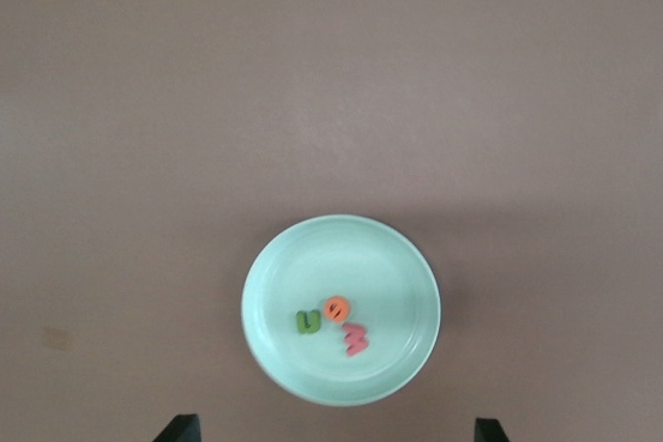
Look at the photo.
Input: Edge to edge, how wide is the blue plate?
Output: Probably around 19.8 centimetres.
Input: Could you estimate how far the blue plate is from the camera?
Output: Depth: 47.4 centimetres.
